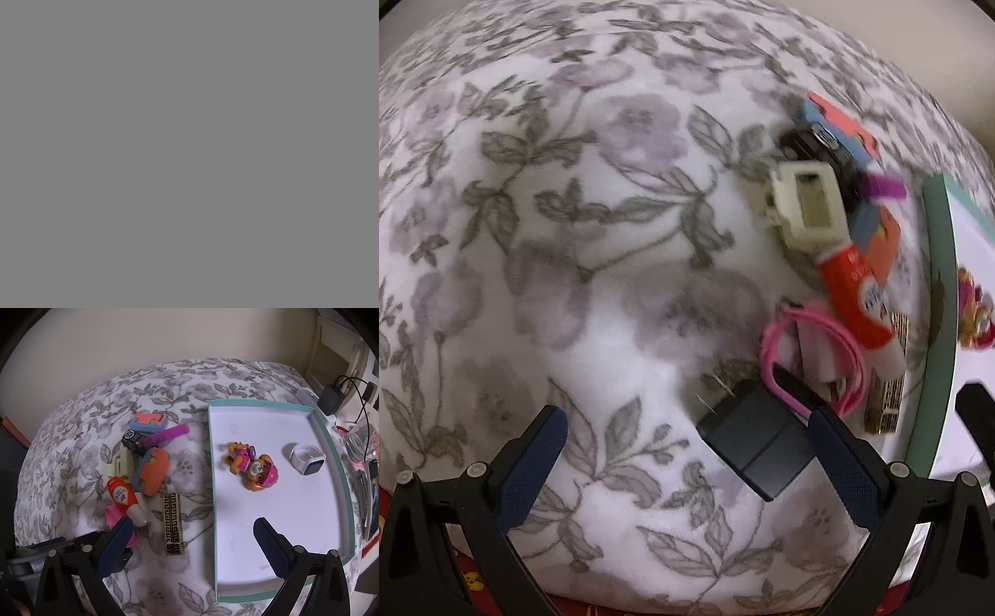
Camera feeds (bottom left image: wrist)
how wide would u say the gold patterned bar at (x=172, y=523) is About 0.9 inches.
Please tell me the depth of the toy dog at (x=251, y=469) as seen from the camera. About 6.6 inches.
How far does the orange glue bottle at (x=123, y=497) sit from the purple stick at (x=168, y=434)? About 4.8 inches.
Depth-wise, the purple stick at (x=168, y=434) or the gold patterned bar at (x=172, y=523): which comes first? The gold patterned bar.
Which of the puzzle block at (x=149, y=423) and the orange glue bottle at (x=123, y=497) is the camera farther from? The puzzle block.
